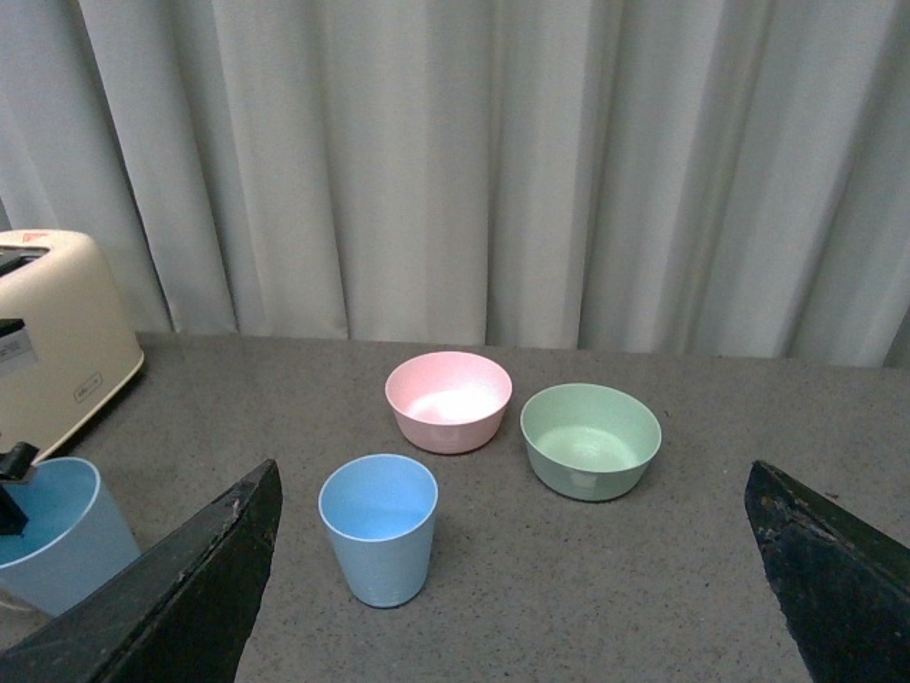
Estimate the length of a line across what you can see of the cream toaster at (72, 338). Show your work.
True size ≈ 19.9 cm
Endpoints: (72, 232), (72, 437)
Size in the image = 437 - 232 = 205 px
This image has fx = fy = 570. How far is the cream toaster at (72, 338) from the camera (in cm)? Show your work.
Depth = focal length * true size / size in the image = 570 * 19.9 / 205 = 55.3 cm
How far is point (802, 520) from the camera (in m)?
0.084
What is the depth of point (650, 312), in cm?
67.0
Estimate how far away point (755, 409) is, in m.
0.579
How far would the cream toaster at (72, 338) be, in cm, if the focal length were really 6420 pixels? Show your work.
Depth = focal length * true size / size in the image = 6420 * 19.9 / 205 = 623.2 cm
